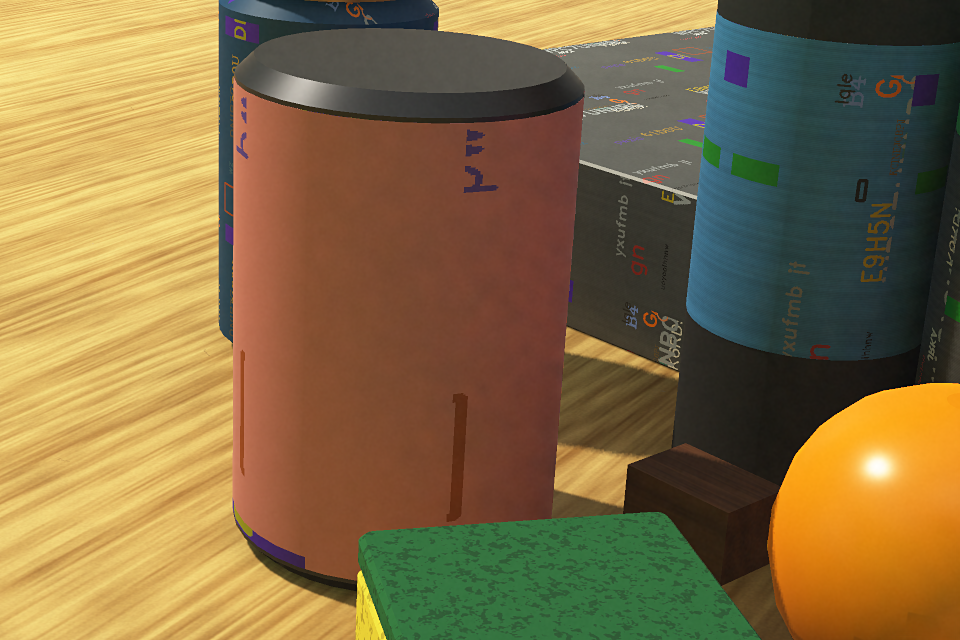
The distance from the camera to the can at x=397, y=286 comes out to 32.6cm.
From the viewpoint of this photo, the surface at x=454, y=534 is 29.7cm away.
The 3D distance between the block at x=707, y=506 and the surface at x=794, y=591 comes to 5.8cm.
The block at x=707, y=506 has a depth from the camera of 36.4cm.
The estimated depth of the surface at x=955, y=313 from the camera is 37.1cm.
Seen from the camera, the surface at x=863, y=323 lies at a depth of 38.7cm.
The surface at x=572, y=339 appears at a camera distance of 50.5cm.
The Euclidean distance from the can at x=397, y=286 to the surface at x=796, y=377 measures 11.5cm.
